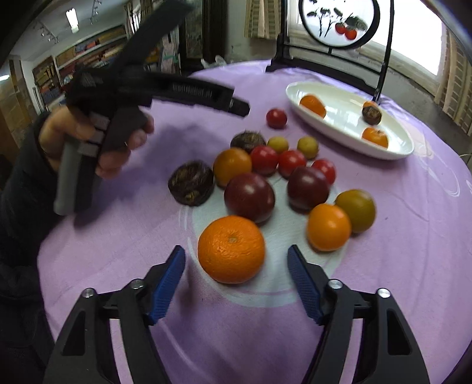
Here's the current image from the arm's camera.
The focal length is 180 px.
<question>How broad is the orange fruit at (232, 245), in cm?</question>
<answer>approx. 4.2 cm</answer>
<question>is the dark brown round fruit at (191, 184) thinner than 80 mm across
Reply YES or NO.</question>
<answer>YES</answer>
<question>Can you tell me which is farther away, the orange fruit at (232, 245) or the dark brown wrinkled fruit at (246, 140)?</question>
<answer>the dark brown wrinkled fruit</answer>
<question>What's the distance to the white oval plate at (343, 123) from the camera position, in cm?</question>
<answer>approx. 25.4 cm</answer>
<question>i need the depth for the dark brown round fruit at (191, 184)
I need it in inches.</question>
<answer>approx. 6.1 in</answer>
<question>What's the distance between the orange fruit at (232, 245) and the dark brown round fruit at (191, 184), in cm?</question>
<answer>approx. 7.4 cm</answer>
